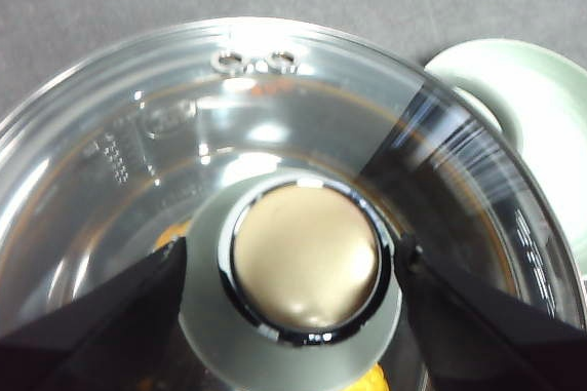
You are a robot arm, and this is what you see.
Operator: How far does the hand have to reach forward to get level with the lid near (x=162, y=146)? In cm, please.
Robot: around 9.9cm
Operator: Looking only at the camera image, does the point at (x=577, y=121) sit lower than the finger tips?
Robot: no
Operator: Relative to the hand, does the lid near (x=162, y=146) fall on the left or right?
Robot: left
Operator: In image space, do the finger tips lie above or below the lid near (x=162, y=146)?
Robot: below
